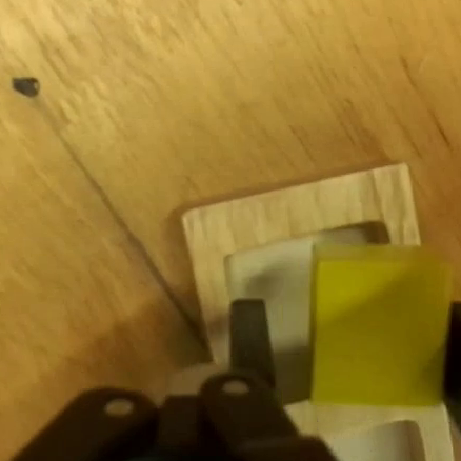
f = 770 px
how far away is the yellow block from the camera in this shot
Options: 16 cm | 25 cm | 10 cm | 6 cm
16 cm
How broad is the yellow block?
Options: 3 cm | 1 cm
3 cm
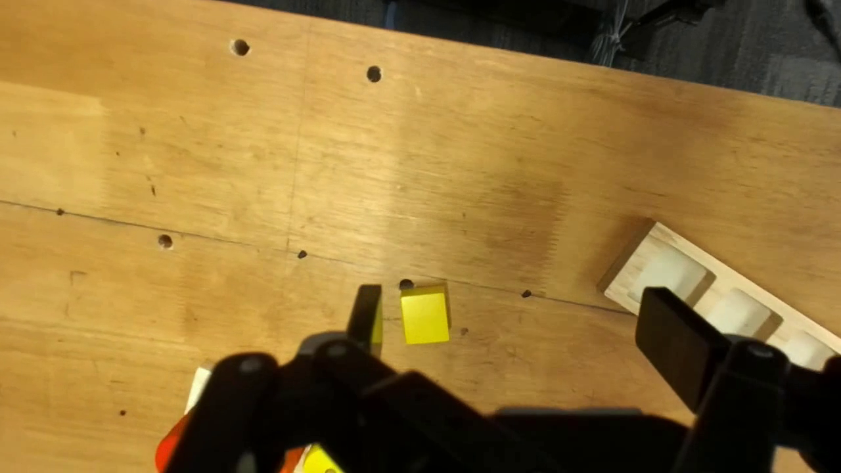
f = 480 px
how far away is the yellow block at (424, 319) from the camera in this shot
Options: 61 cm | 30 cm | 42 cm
30 cm
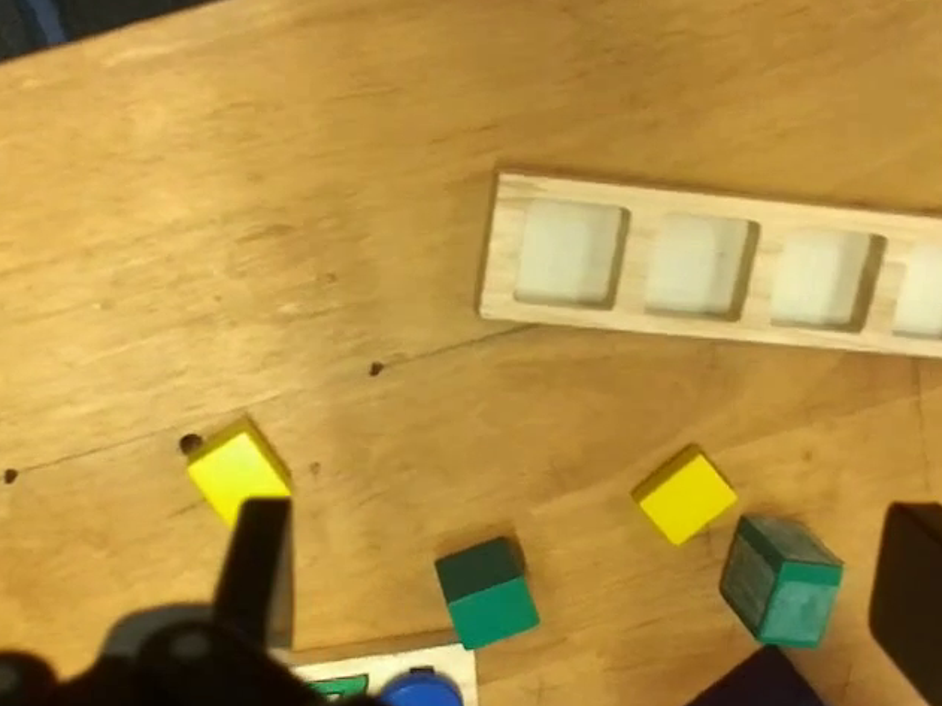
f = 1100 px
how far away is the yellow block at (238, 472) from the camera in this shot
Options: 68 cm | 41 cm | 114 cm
41 cm
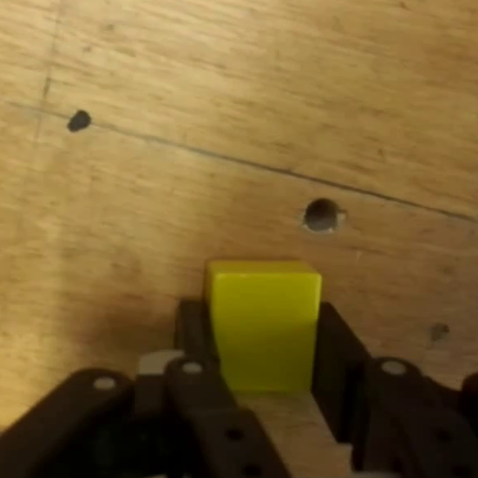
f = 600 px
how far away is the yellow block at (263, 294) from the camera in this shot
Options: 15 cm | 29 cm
15 cm
